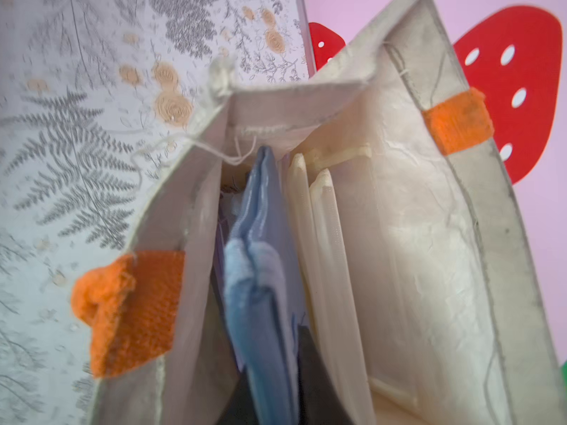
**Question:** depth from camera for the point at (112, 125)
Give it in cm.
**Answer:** ~25.1 centimeters

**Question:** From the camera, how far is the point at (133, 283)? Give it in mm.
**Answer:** ~74 millimeters

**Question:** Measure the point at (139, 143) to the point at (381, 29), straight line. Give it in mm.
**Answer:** ~252 millimeters

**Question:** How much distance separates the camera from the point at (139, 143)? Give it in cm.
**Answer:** ~26.2 centimeters

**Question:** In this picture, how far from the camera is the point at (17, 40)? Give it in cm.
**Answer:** ~21.9 centimeters

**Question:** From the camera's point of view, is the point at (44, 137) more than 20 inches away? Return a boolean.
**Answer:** false

